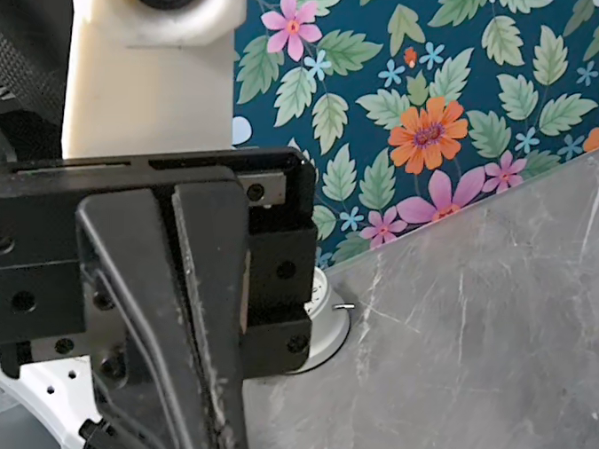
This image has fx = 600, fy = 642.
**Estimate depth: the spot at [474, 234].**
709 mm

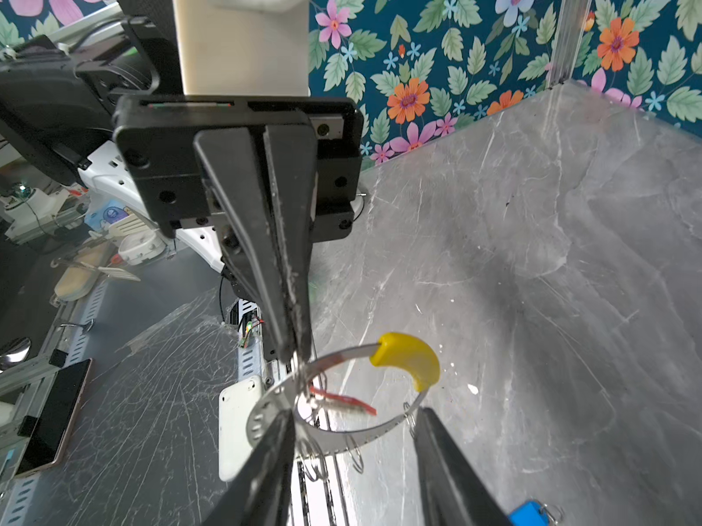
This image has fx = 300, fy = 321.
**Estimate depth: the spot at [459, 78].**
673 mm

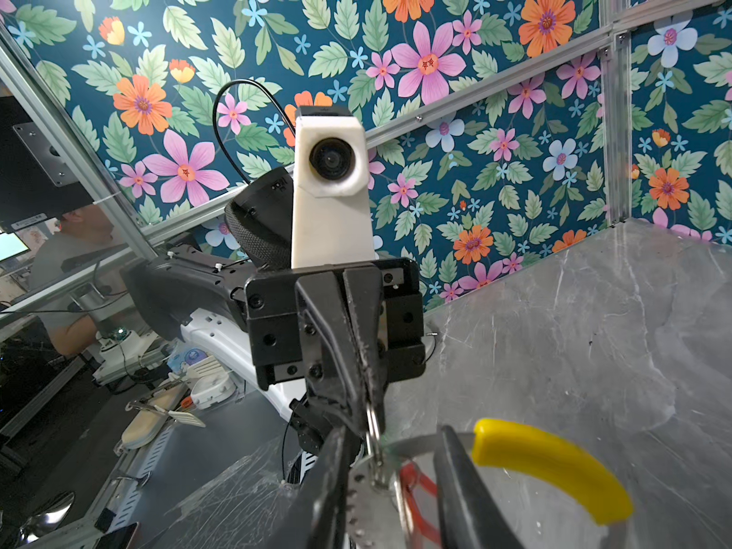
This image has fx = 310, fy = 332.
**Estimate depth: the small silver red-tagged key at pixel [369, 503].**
68 mm

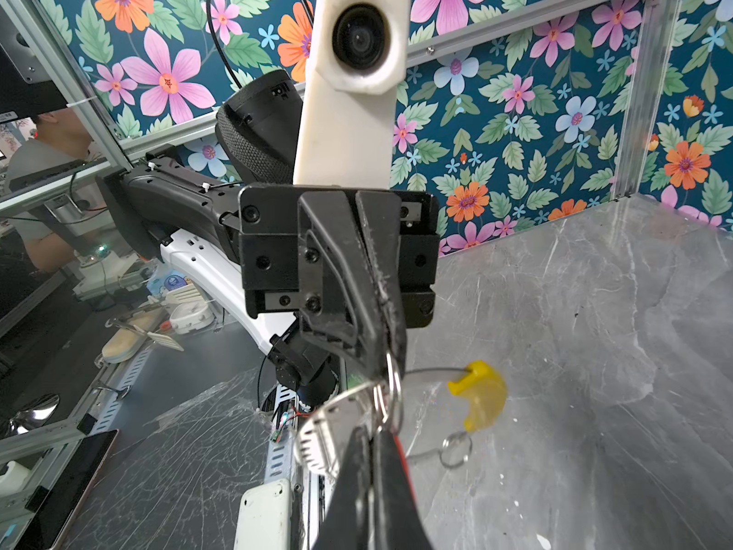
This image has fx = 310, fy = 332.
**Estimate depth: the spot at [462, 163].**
679 mm

